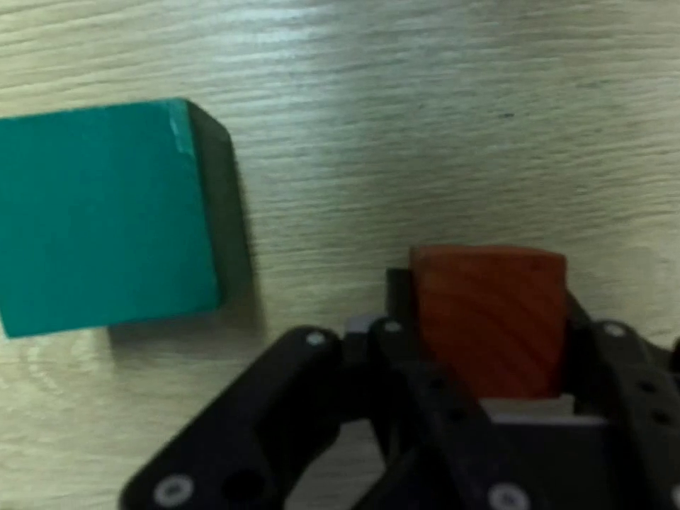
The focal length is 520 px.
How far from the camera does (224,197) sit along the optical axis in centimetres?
14.6

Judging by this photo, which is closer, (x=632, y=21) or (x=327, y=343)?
(x=327, y=343)

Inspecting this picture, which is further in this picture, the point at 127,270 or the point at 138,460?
the point at 138,460

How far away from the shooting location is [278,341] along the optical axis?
0.119m

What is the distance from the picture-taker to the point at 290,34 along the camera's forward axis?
168mm

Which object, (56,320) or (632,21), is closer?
(56,320)

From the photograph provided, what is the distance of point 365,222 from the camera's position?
17.3 centimetres

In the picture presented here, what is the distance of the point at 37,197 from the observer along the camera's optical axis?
120 millimetres

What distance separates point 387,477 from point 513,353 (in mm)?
63

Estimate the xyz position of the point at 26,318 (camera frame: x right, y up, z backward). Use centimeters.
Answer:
(-7.1, -1.5, -12.3)

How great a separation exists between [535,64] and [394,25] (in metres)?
0.049

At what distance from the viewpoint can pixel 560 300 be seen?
0.134 meters

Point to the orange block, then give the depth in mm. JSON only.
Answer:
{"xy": [489, 319], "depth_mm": 135}

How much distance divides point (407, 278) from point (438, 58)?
75 millimetres

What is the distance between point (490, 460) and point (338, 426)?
5.3 centimetres

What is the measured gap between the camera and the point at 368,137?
0.561 ft

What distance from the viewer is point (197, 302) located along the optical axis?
12.4cm

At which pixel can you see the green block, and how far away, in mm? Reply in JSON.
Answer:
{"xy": [93, 219], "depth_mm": 121}

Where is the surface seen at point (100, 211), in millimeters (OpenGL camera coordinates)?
(-54, 10, -121)
